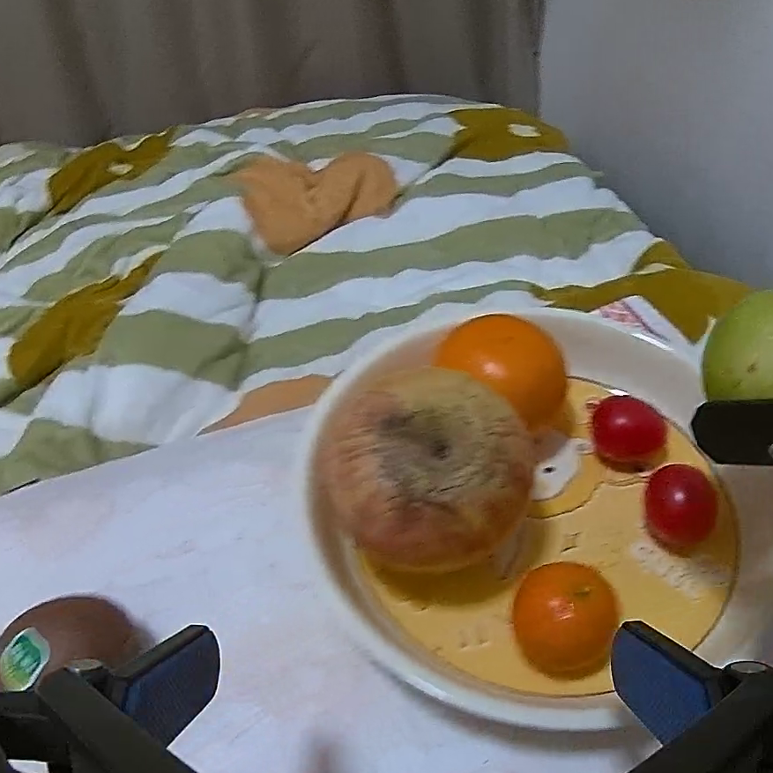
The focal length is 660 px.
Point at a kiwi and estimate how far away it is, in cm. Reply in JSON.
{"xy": [63, 639], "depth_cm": 19.2}
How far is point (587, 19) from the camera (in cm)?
90.0
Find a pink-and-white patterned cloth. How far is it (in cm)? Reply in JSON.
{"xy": [204, 540], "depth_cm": 26.3}
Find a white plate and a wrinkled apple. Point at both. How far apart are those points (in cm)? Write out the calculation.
White plate: at (759, 574), depth ≈ 22.6 cm
Wrinkled apple: at (427, 468), depth ≈ 20.5 cm
Offset in the image plane ≈ 13.4 cm
Depth offset = 22.6 - 20.5 = 2.1 cm
Straight-line distance = √(offset in the image plane² + depth offset²) = √(13.4² + 2.1²) = 13.6 cm
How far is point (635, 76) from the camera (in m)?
0.86
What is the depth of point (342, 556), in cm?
23.6
